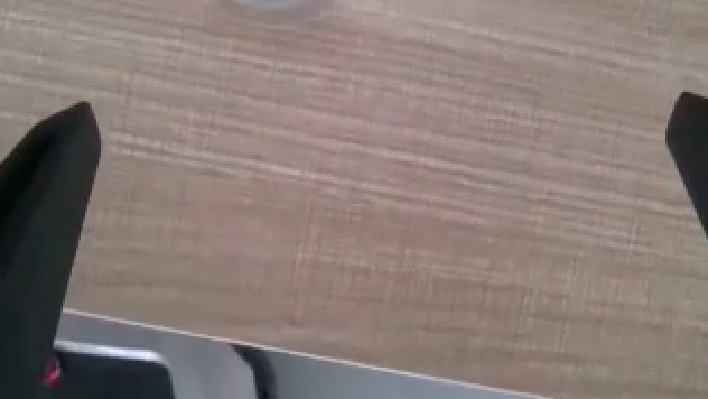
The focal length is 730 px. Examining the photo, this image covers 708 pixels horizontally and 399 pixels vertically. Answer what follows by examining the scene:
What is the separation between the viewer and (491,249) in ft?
0.881

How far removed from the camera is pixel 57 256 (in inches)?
4.13

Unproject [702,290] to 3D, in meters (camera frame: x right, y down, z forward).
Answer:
(0.127, 0.033, 0.273)

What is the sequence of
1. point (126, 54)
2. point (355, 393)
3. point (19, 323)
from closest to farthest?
point (19, 323) → point (126, 54) → point (355, 393)

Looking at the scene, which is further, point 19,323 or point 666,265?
point 666,265

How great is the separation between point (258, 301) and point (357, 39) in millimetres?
101

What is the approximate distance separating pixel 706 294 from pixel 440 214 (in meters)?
0.102

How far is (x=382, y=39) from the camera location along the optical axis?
10.33 inches

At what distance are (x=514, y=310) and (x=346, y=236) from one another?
6.7 centimetres

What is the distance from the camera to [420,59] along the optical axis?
0.865 feet

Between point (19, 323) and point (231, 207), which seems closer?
point (19, 323)

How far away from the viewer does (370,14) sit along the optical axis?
262 mm

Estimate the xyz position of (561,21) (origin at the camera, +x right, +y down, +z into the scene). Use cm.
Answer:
(7.5, -6.5, 26.6)

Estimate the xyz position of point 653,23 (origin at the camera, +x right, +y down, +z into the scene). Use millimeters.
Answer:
(109, -64, 268)

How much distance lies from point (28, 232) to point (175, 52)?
178 millimetres

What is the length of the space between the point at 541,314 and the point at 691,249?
0.197ft

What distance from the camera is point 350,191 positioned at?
265 millimetres

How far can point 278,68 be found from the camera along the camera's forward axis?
26.1 centimetres

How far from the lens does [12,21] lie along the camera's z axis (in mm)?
256

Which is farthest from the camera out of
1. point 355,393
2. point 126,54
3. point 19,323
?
point 355,393

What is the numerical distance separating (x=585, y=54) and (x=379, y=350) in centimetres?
13.1

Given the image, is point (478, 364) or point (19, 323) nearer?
point (19, 323)

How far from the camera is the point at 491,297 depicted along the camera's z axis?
0.883 feet
